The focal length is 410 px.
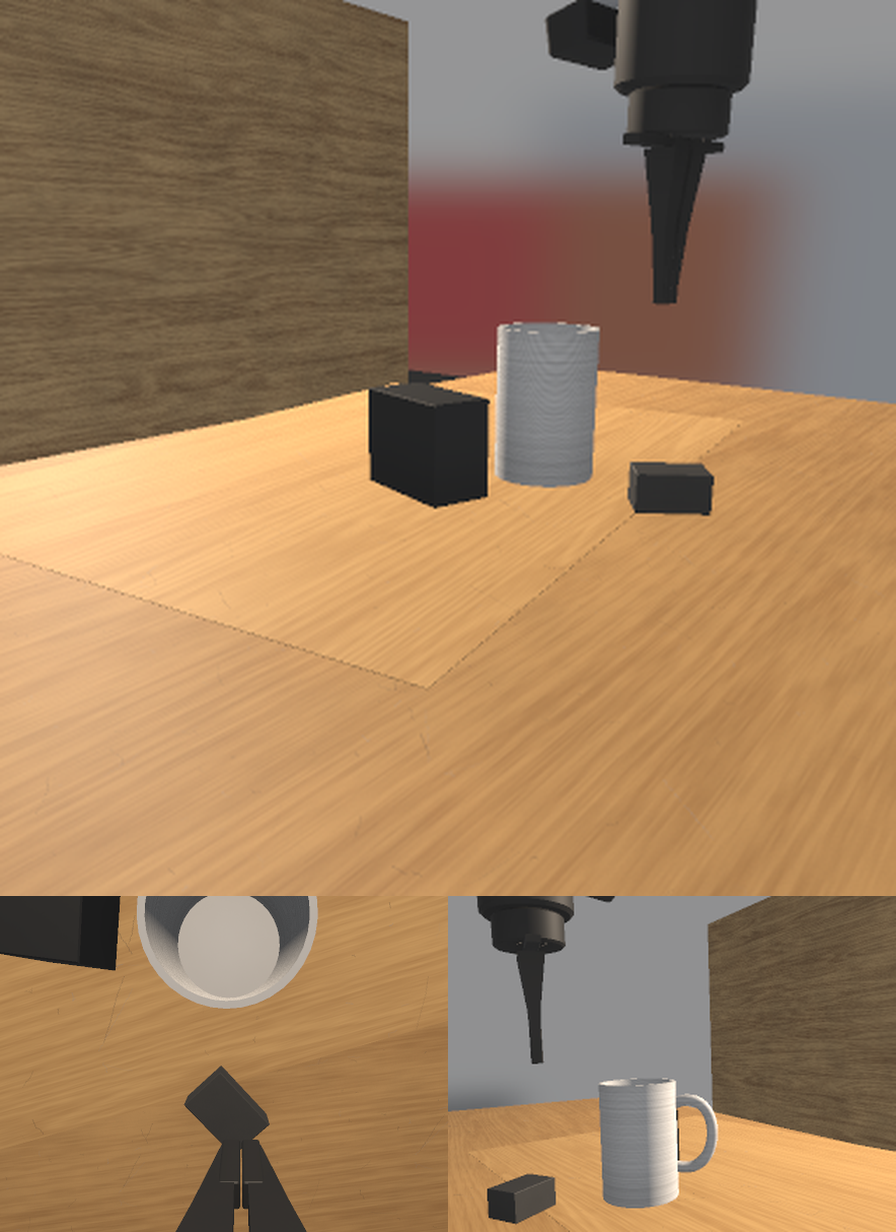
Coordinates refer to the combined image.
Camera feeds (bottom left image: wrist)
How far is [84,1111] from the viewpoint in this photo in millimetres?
276

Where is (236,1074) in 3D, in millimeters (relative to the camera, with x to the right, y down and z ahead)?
(8, 7, 270)

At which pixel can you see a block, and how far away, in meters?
(226, 1108), 0.249 meters

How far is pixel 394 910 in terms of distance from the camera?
0.251 meters

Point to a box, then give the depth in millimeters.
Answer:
[58,899], 192 millimeters

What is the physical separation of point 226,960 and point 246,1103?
0.291 feet

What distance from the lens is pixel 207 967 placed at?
0.254 meters

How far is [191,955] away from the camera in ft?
0.832

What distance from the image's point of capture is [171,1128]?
10.92 inches

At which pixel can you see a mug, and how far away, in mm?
[227, 918], 249 mm

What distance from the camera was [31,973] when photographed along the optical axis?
261 mm

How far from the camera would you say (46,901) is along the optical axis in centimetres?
19.2

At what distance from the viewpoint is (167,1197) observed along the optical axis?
0.286 meters

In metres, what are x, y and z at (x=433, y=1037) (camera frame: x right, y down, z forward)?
(0.135, -0.017, 0.264)
